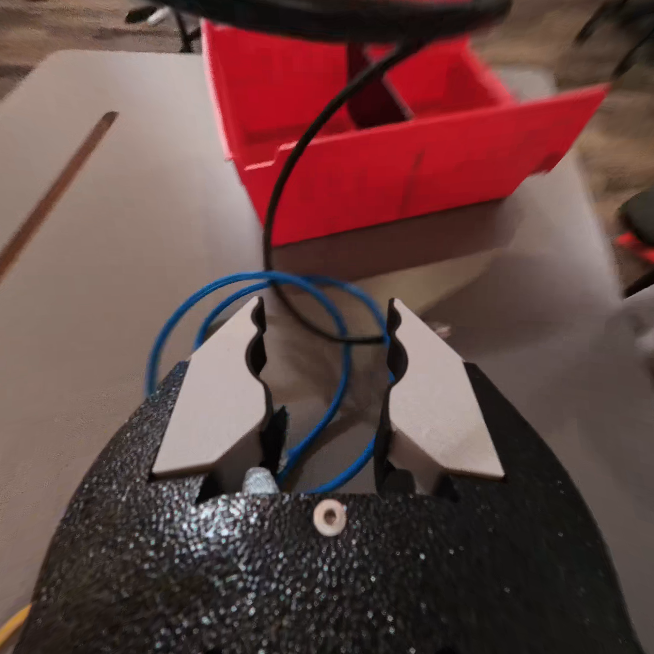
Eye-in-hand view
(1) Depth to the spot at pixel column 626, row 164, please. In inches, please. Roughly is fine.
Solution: Approximately 51 inches.
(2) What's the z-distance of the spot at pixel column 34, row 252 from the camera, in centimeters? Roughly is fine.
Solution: About 28 centimeters from the camera.
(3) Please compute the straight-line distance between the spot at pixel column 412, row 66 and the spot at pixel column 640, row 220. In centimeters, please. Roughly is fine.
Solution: Just about 30 centimeters.
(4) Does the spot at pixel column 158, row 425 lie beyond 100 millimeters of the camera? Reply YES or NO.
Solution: NO
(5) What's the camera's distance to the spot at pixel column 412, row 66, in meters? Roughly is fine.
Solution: The spot at pixel column 412, row 66 sits about 0.33 meters away.
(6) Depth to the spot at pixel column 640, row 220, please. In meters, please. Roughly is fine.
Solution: Its depth is about 0.28 meters.
